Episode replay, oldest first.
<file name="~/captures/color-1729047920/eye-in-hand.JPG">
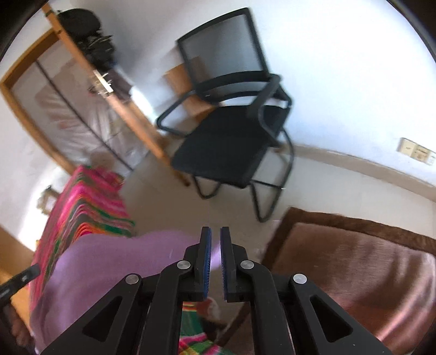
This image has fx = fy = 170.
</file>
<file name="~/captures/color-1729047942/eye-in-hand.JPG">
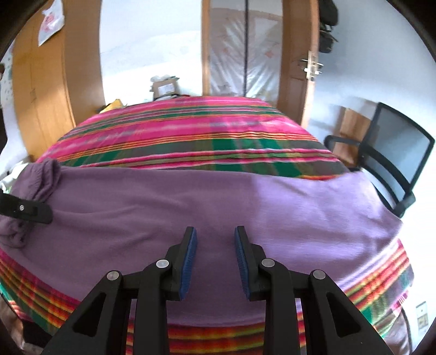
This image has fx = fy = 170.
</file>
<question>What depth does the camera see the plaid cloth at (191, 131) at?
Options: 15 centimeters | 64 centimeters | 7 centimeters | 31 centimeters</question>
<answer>31 centimeters</answer>
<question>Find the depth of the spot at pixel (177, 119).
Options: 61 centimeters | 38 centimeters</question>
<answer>38 centimeters</answer>
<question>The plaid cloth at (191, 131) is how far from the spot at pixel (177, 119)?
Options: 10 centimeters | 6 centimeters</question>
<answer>10 centimeters</answer>
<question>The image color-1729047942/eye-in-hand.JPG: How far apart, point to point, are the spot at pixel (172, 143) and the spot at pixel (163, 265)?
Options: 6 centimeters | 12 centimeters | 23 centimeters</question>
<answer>23 centimeters</answer>
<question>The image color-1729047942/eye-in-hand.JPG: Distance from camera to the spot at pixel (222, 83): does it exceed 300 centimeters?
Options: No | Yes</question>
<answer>No</answer>
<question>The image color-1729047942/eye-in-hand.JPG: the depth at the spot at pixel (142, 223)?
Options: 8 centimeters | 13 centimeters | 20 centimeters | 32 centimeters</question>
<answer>13 centimeters</answer>
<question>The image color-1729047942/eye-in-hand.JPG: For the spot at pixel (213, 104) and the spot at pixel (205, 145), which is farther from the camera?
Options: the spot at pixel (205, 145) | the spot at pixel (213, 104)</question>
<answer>the spot at pixel (213, 104)</answer>
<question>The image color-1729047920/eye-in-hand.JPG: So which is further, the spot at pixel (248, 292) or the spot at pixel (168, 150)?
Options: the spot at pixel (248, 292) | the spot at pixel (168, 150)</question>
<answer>the spot at pixel (168, 150)</answer>
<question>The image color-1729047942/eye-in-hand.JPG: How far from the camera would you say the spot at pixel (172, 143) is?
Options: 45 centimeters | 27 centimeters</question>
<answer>27 centimeters</answer>
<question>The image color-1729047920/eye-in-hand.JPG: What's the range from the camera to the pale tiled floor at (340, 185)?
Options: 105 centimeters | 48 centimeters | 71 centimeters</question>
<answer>71 centimeters</answer>
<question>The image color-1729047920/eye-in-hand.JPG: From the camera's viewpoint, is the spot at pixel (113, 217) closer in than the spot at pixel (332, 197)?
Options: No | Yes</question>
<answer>Yes</answer>
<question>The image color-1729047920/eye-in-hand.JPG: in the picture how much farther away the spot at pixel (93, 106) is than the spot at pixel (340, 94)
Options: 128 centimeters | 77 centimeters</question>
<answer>77 centimeters</answer>
